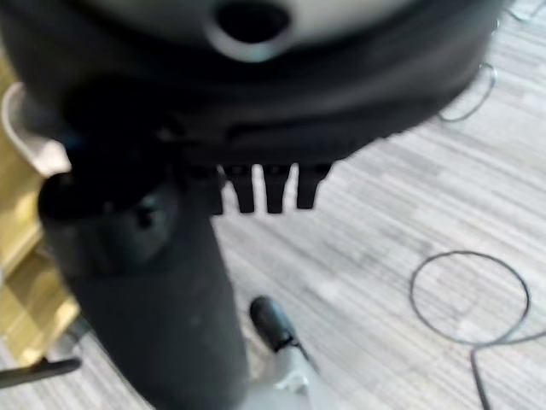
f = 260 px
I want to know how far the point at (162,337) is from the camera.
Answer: 7.3 cm.
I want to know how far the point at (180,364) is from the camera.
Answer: 7.9 cm.
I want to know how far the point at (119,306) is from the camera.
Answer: 6.5 cm.
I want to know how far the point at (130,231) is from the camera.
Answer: 5.7 cm.
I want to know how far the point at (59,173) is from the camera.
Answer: 6.3 cm.
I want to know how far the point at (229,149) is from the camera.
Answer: 6.2 cm.
